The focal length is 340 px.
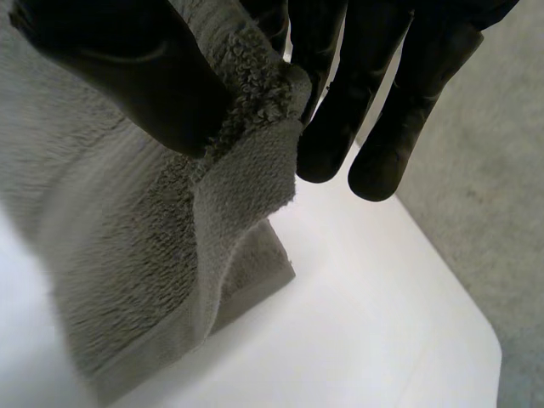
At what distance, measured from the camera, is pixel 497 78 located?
509 mm

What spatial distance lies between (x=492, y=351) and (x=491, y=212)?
0.23m

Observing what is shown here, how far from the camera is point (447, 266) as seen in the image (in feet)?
2.00

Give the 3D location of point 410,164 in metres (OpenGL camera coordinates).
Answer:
(0.260, 0.067, -0.612)

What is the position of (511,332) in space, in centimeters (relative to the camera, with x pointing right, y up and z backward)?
(41.2, -22.4, -56.4)

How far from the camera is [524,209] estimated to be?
1.708 ft

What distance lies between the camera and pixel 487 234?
1.831ft

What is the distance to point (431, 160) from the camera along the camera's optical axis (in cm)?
58.9

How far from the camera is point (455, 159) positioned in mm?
566

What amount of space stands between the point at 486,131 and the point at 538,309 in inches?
11.79

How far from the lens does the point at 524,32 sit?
48.1 cm

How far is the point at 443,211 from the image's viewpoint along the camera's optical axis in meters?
0.59

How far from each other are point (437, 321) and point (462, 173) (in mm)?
248

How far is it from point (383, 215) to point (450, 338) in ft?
0.70
